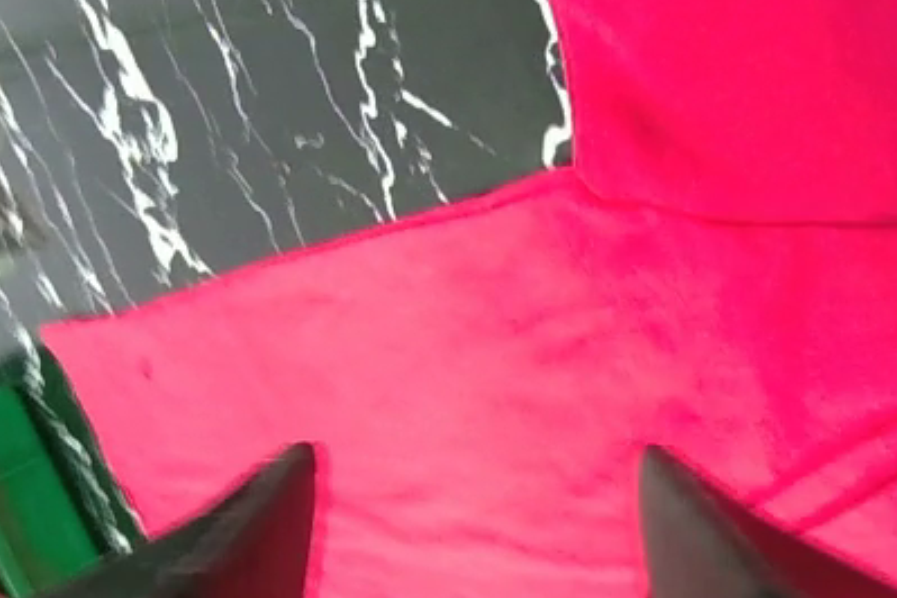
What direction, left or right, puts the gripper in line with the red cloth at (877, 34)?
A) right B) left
A)
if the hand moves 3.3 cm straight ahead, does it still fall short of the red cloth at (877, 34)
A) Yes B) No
A)
